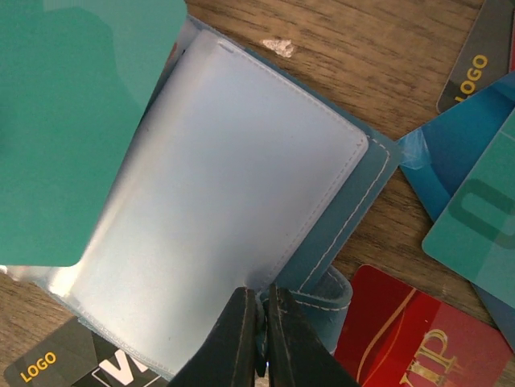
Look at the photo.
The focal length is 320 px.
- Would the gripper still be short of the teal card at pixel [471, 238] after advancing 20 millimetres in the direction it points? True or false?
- false
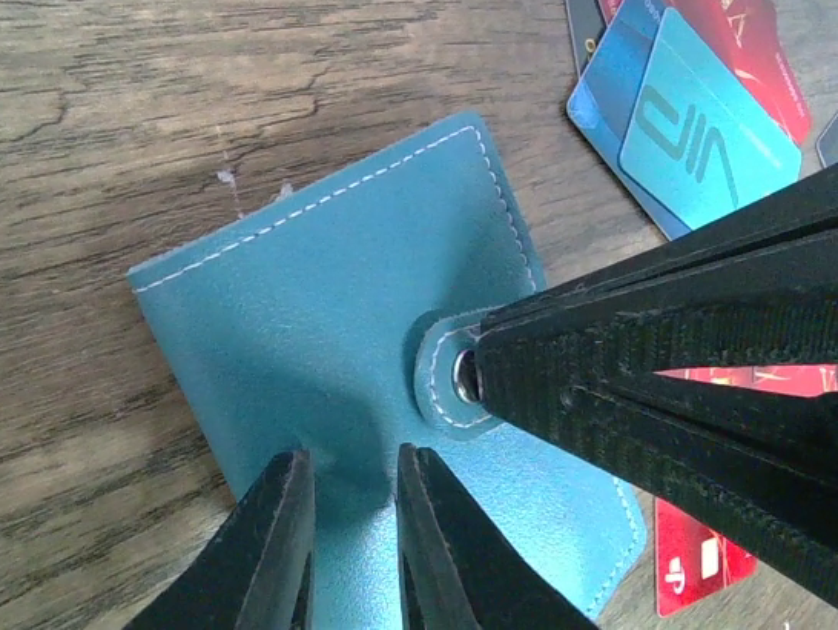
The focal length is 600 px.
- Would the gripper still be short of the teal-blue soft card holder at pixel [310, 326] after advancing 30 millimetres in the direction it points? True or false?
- false
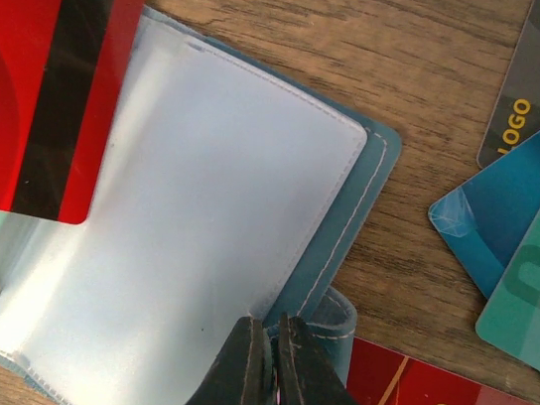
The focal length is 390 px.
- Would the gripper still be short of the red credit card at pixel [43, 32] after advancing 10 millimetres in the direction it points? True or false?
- true
